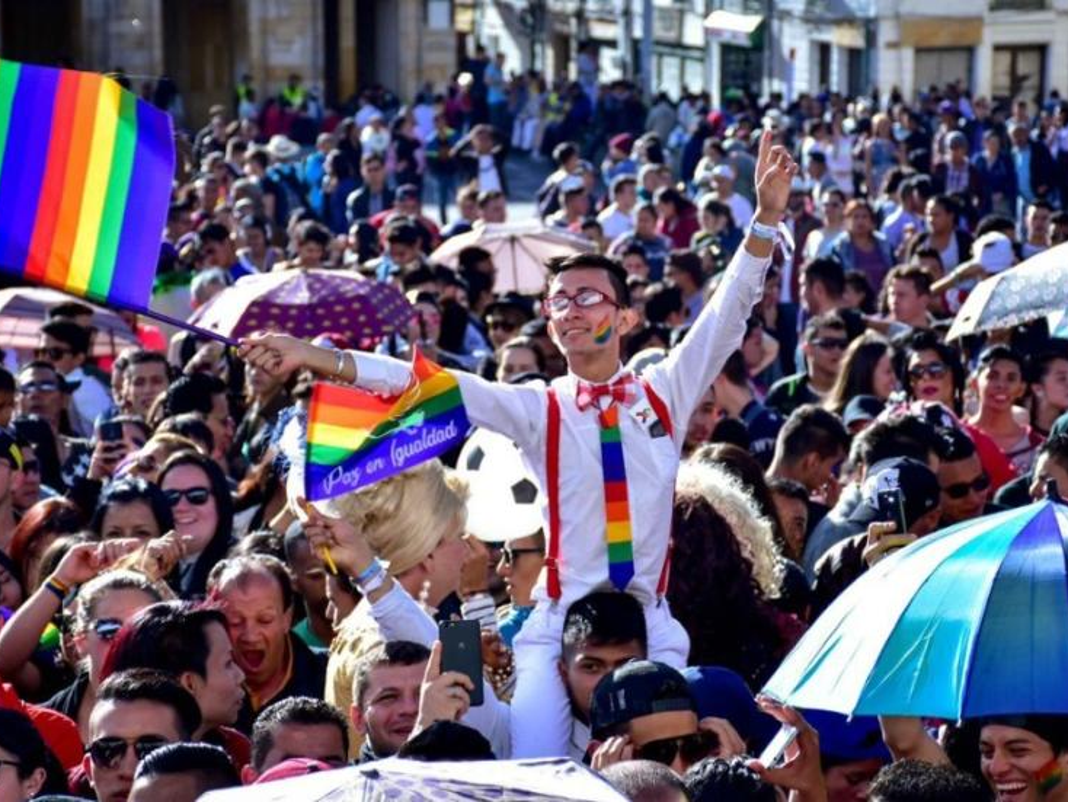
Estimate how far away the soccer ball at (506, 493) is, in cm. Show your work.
Edge pixels: (494, 432), (494, 542)
True size ≈ 32.1 cm
Size in pixels = 542 − 432 = 110 px
Focal length ≈ 2480 px
Depth = focal length × true size / size in pixels = 2480 × 32.1 / 110 = 723.7 cm
